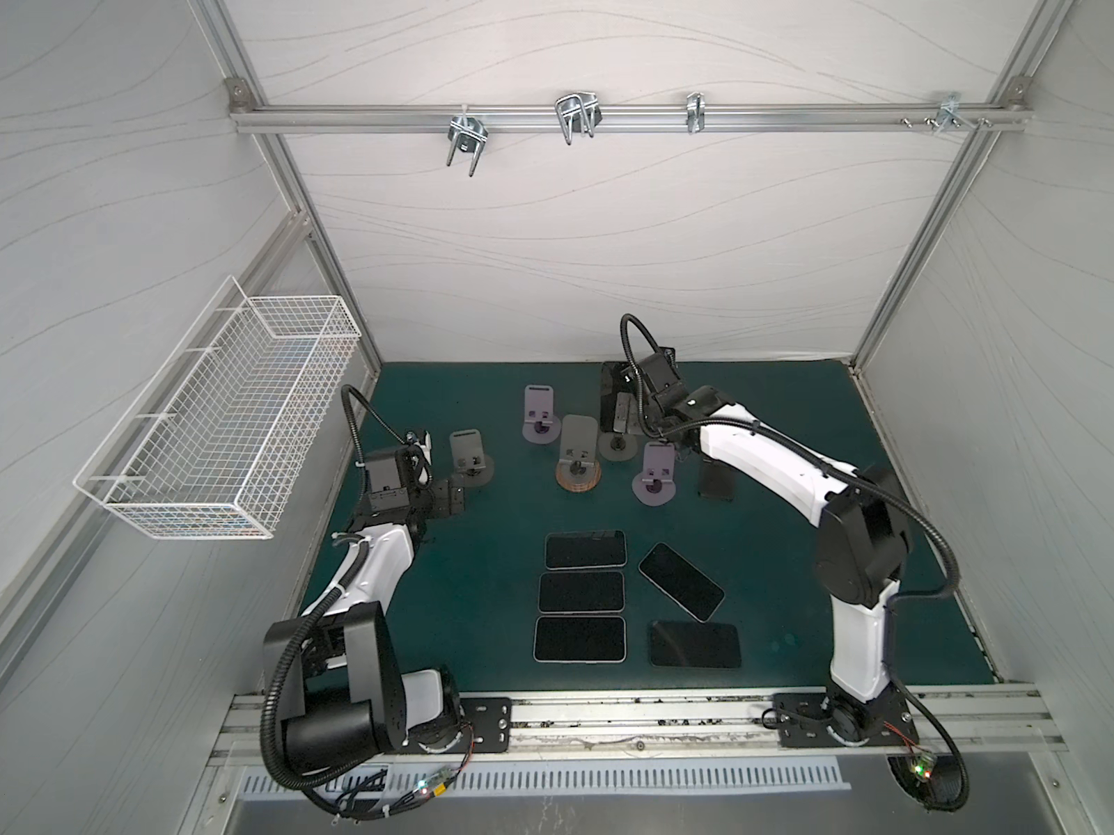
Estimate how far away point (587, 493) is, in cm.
101.0
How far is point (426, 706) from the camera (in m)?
0.615
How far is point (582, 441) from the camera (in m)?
0.980
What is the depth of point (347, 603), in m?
0.465
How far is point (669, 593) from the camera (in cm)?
87.7
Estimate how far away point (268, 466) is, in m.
0.606
